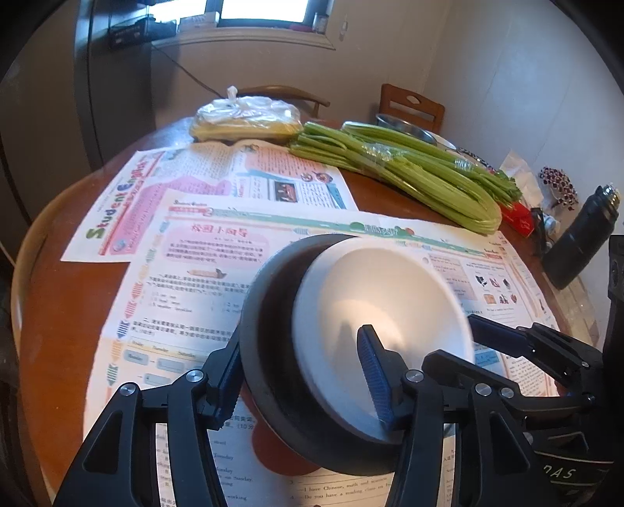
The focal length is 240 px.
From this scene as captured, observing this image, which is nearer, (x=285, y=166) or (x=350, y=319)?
(x=350, y=319)

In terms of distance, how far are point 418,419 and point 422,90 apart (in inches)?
65.70

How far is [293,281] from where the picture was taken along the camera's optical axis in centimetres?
10.9

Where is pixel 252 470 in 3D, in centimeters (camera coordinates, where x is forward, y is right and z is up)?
(11.3, -3.7, -13.4)

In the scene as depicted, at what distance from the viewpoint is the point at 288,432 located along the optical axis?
7.4cm

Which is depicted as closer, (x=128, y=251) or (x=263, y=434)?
(x=263, y=434)

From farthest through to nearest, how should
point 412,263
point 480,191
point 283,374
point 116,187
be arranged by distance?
point 480,191, point 116,187, point 412,263, point 283,374

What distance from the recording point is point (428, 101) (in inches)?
37.56

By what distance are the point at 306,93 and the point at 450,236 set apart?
3.516ft

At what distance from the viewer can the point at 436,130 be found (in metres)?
1.054

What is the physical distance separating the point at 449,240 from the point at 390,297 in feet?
0.780

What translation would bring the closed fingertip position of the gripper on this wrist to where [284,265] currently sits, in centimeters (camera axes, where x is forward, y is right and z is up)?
(-2.0, -1.1, 3.5)

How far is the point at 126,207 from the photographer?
0.236 m

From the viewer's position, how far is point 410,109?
1.019 meters

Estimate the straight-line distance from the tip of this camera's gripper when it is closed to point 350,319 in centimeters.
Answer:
2.5

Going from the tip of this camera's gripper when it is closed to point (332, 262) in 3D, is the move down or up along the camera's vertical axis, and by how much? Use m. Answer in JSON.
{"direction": "up", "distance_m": 0.037}

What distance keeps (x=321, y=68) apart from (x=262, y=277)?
4.312ft

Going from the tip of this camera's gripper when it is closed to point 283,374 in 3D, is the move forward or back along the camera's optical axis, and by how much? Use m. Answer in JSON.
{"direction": "back", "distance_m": 0.043}

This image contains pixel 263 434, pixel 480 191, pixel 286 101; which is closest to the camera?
pixel 263 434

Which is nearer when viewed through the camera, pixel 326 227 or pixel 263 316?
pixel 263 316

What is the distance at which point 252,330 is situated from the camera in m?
0.093

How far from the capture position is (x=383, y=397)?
74 millimetres

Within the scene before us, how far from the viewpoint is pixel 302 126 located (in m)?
0.388

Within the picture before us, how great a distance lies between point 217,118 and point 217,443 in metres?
0.430

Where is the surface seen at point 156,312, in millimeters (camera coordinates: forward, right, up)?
(167, -124, -38)

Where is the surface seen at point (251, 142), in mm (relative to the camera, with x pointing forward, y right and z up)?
(368, -97, 214)

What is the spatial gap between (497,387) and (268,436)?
11.9 cm
